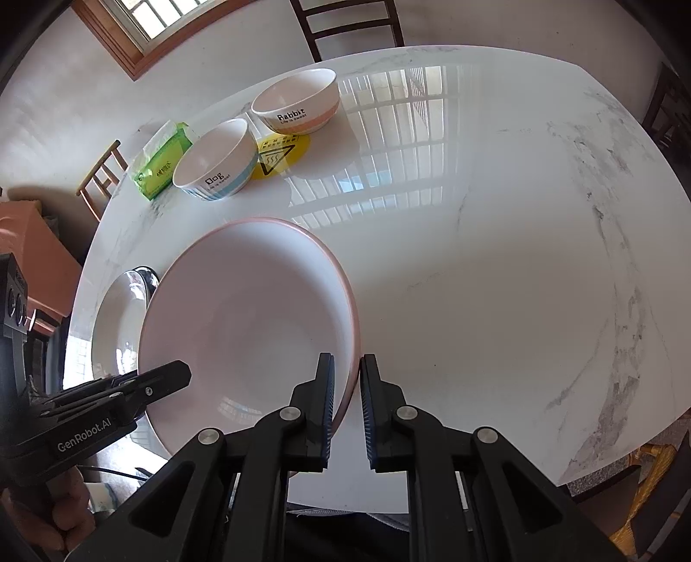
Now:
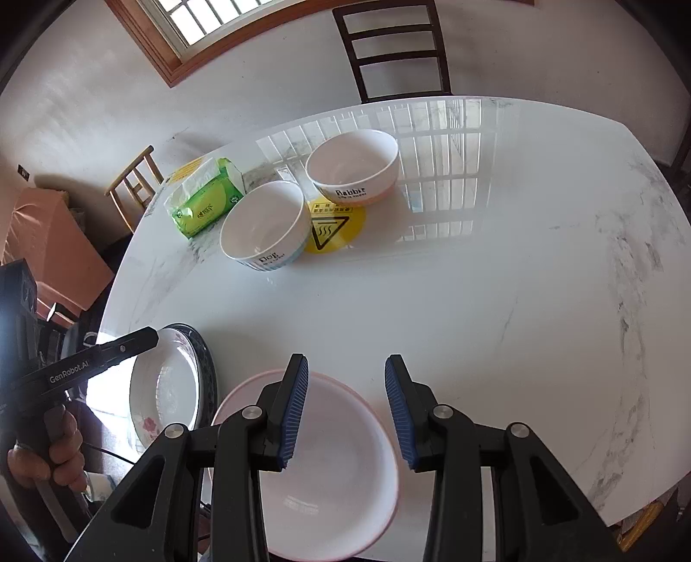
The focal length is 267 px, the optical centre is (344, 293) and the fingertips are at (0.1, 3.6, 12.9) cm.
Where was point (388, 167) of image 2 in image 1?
[326, 88]
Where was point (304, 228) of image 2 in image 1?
[249, 153]
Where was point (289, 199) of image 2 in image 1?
[234, 130]
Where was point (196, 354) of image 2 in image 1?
[148, 289]
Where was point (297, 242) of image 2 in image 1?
[242, 165]
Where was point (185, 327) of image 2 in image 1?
[142, 269]
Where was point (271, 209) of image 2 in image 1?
[220, 145]
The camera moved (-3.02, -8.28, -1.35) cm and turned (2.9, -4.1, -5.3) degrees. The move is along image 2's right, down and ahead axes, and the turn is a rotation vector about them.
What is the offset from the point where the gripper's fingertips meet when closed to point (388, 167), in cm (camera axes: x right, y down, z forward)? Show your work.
Same point in image 1: (326, 88)
Lens distortion: too large to triangulate
Depth by eye ≈ 25.6 cm
Right of the camera ≈ 4.7 cm
Down from the camera ≈ -13.3 cm
From the fingertips = (right, down, depth) - fingertips = (4.7, -13.3, 25.6) - (0.1, 3.6, 12.9) = (4.6, -16.9, 12.7) cm
Would closing now pinch that exact spot? no
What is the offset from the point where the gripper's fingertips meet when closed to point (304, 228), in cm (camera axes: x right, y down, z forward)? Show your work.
Same point in image 1: (249, 153)
Lens distortion: too large to triangulate
Depth by eye ≈ 27.9 cm
Right of the camera ≈ -4.3 cm
Down from the camera ≈ -7.0 cm
From the fingertips = (right, down, depth) - fingertips = (-4.3, -7.0, 27.9) - (0.1, 3.6, 12.9) = (-4.4, -10.6, 15.0) cm
Would closing now pinch that exact spot? no
